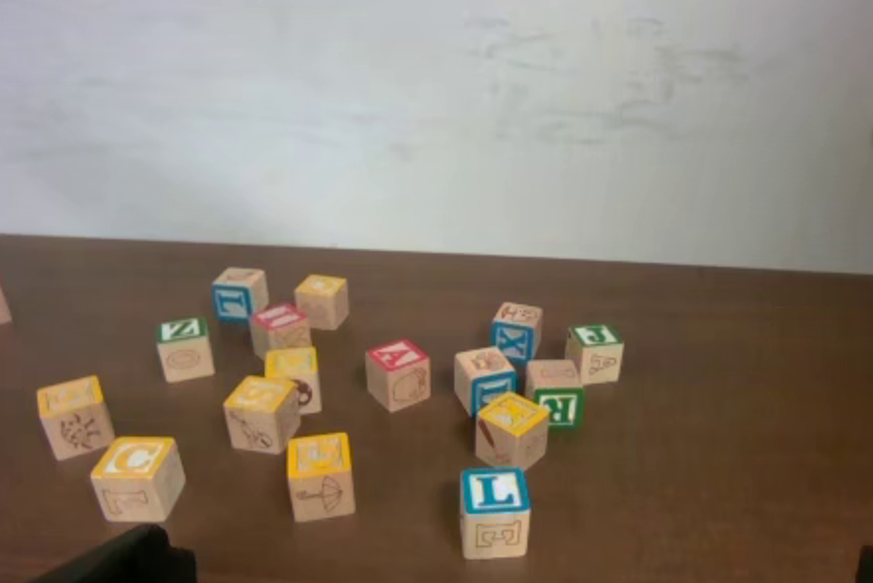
Q1. After a left-right flip of the image, is the cube seen at (492, 487) to the left or right of the yellow block seen at (318, 457)?
A1. Left

Q2. Which way, right or left, would the yellow block seen at (318, 457) travel in the picture if someone kicked it straight away from the cube seen at (492, 487)?
A2. Left

